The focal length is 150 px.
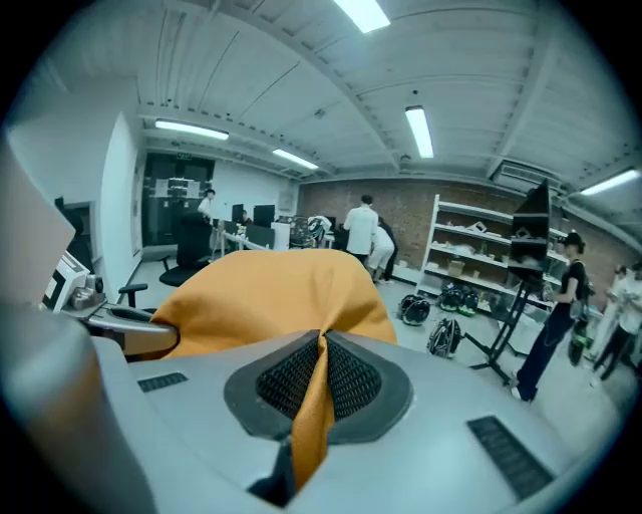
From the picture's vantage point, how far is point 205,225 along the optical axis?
1.59 m

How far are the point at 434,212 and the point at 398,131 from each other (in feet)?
5.14

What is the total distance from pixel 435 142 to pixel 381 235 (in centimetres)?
195.9

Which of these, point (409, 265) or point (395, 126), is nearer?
point (395, 126)

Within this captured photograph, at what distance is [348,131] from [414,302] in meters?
2.93

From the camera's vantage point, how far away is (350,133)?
2273 mm

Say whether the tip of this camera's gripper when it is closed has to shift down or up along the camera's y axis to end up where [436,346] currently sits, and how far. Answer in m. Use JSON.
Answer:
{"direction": "down", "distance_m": 0.807}

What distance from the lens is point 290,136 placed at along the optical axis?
2.54 metres

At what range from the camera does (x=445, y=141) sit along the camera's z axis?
5.677 ft

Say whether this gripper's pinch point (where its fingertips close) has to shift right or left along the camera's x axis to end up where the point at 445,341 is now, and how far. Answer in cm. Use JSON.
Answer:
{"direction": "right", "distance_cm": 117.8}

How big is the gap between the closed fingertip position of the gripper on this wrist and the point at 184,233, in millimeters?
2251

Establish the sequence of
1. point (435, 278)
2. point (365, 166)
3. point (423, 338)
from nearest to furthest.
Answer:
point (423, 338) → point (435, 278) → point (365, 166)

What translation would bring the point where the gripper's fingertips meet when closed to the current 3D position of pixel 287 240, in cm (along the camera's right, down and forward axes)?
(-38.2, -23.7, 153.5)

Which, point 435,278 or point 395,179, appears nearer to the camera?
point 435,278

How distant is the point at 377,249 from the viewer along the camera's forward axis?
249.2cm

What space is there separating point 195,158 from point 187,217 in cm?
300.6

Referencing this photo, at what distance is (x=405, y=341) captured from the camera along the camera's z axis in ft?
4.78

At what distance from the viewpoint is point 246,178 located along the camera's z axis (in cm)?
395.7

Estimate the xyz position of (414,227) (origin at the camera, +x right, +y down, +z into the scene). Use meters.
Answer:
(2.102, -0.680, 3.131)

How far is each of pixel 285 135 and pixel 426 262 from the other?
3881mm

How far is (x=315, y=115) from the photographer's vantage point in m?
1.85

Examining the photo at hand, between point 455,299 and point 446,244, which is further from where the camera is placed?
point 446,244

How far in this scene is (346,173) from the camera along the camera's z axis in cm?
407.4

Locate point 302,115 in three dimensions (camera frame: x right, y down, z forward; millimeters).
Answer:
(-322, -2242, 1886)

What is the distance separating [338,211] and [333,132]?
7.434 feet

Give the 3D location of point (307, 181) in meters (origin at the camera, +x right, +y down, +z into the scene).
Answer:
(-0.524, -2.604, 4.877)

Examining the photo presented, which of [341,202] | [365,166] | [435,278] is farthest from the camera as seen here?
[341,202]
